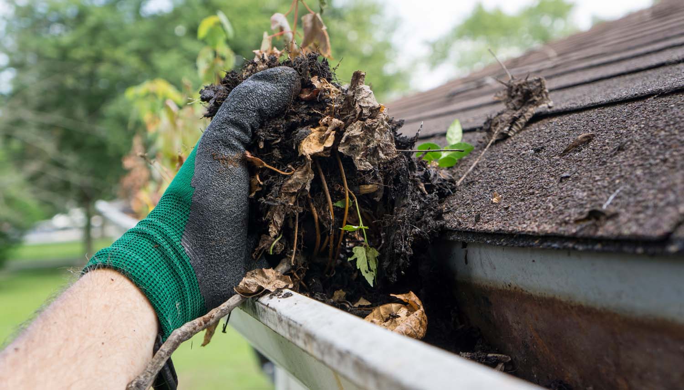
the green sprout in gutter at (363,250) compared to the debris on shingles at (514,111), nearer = green sprout in gutter
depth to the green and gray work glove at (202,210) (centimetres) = 35.4
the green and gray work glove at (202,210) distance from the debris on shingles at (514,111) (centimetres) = 28.0
